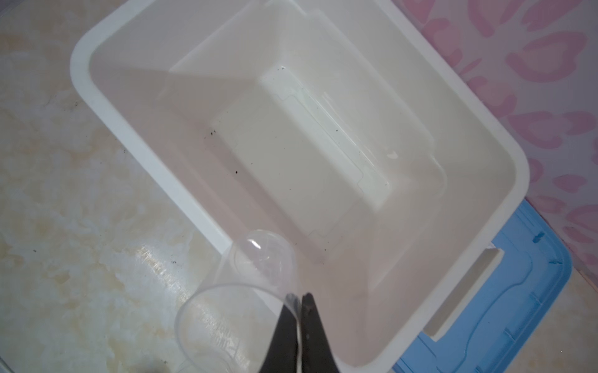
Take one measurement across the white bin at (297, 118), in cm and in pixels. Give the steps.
Real size ≈ 23.5 cm
Edges: (205, 236), (425, 41)
Size in the image = √((425 − 205)² + (236 − 41)²) = 294 px
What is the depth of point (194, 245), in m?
0.314
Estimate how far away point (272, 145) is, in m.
0.331
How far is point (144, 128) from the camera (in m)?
0.173
